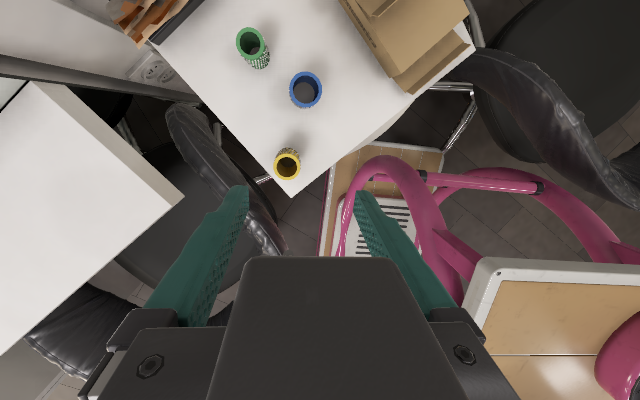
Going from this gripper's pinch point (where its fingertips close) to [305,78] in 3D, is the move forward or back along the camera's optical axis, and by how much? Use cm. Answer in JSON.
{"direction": "forward", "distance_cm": 13.2}

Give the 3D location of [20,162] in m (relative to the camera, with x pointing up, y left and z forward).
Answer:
(0.051, 0.404, 0.334)

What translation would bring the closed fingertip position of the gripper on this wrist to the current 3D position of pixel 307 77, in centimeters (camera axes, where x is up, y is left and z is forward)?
(14.4, 0.3, 12.3)

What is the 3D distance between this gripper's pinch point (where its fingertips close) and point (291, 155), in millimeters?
148

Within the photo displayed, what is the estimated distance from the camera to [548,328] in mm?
303

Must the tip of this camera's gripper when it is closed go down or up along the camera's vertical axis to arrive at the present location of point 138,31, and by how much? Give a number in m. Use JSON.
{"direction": "up", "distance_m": 0.153}

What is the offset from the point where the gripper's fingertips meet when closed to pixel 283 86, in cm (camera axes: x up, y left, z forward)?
(15.3, 3.8, 16.7)

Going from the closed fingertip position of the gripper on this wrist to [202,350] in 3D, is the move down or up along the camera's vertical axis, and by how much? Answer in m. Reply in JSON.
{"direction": "down", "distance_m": 0.033}

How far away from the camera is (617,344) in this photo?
31.0 cm

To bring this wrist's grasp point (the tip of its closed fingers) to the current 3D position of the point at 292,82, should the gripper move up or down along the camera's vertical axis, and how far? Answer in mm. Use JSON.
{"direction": "up", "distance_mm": 132}

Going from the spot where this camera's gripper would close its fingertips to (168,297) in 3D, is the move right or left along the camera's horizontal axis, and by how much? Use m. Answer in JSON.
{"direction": "left", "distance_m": 0.035}

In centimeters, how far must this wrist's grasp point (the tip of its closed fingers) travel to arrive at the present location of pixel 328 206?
93.0

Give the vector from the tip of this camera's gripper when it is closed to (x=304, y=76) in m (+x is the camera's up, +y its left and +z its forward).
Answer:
(0.141, 0.006, 0.116)

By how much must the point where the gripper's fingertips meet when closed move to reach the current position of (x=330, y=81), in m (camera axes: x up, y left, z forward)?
(0.162, -0.026, 0.170)

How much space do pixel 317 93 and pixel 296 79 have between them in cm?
3.1

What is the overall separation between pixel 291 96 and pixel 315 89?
0.052 m

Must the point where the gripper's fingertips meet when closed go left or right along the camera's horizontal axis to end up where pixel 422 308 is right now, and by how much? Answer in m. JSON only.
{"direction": "right", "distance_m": 0.045}

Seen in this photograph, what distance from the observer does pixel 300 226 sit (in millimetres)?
1321

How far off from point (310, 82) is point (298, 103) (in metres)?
0.053

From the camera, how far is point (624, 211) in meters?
1.497
